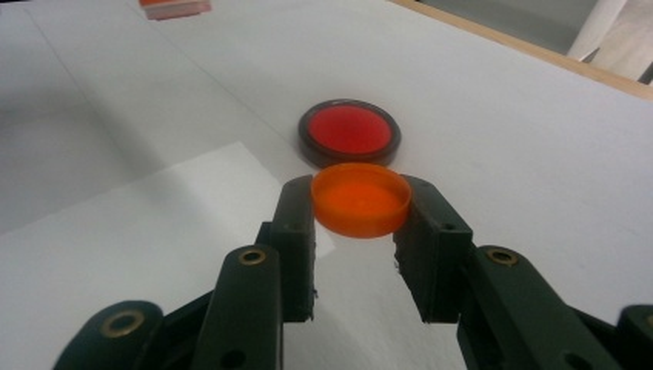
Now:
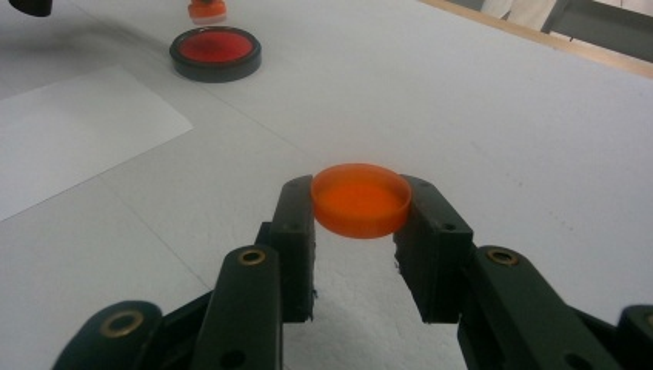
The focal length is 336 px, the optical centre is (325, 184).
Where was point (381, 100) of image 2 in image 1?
[556, 217]
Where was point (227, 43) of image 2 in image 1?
[361, 125]
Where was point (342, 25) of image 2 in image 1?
[478, 97]
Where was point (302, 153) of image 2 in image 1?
hidden
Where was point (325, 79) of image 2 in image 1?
[478, 178]
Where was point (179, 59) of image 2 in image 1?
[312, 145]
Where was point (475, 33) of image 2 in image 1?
[644, 114]
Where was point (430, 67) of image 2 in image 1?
[603, 165]
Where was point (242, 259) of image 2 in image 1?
on the gripper
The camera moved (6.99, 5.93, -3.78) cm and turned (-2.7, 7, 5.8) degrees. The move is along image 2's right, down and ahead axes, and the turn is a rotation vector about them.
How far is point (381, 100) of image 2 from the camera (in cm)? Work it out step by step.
Match in image 1: (556, 217)
Lens distortion: small
With the camera's turn undone = (556, 217) rotated by (2.7, -7, -5.8) degrees = (501, 180)
Shift in x = 501 − 381 = 120 px
Pixels from centre = 501 − 325 = 176 px
Depth = (focal length × move right − pixels from centre × move ahead) ÷ shift = (336 × 6.99 − 176 × (-3.78)) ÷ 120 = (2348.64 − (-665.28)) ÷ 120 = 3013.92 ÷ 120 = 25.1 cm
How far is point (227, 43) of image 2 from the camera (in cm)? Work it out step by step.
Match in image 1: (361, 125)
Lens distortion: small
With the camera's turn undone = (361, 125) rotated by (2.7, -7, -5.8) degrees = (313, 108)
Shift in x = 313 − 227 = 86 px
Pixels from centre = 313 − 325 = -12 px
Depth = (focal length × move right − pixels from centre × move ahead) ÷ shift = (336 × 6.99 − (-12) × (-3.78)) ÷ 86 = (2348.64 − 45.36) ÷ 86 = 2303.28 ÷ 86 = 26.8 cm
